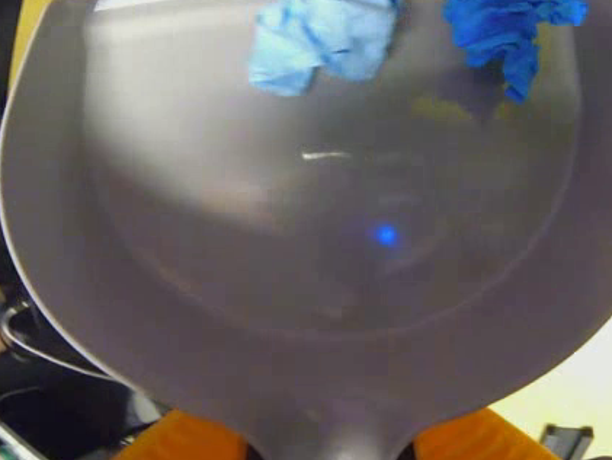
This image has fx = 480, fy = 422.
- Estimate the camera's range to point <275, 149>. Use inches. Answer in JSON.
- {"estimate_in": 6.1}
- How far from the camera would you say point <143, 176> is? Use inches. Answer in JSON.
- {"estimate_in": 6.2}
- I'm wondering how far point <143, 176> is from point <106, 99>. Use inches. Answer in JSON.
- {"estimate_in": 1.4}
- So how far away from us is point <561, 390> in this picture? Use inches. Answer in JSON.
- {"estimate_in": 16.0}
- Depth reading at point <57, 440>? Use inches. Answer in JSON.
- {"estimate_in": 43.9}
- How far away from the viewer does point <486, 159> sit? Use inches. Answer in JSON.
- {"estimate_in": 5.8}
